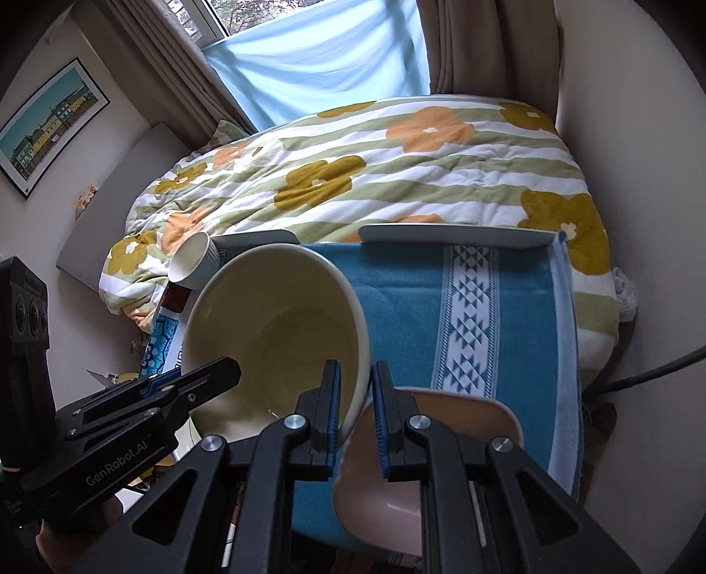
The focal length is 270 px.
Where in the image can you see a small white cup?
(193, 261)

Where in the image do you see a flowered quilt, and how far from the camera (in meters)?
[397,177], 0.628 meters

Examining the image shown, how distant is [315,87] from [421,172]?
0.917 meters

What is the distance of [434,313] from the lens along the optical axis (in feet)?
0.937

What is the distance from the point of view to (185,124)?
114.5 cm

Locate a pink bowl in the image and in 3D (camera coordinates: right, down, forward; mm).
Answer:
[384, 507], at (27, 189, 193)

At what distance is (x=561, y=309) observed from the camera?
0.718ft

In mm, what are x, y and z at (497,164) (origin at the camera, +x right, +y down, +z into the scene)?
(377, -360, 581)

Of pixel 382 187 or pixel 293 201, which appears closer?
pixel 382 187

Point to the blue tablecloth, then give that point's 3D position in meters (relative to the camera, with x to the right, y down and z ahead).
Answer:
(507, 309), at (0.165, 0.010, 0.260)

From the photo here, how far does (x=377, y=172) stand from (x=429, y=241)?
0.444 metres

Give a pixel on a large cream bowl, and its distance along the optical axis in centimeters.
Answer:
[282,327], 15.0 centimeters

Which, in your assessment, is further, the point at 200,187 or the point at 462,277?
the point at 200,187

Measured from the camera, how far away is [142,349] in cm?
109.1

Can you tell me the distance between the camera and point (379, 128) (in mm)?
764

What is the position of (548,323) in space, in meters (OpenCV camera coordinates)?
(0.206, 0.025, 0.234)

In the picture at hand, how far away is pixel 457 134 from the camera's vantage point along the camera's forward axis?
25.72 inches

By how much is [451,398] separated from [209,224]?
0.903 m

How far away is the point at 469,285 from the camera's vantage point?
0.937ft

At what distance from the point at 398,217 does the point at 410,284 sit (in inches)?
12.67

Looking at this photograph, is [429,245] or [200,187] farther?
[200,187]

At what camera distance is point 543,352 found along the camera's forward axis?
0.741 feet
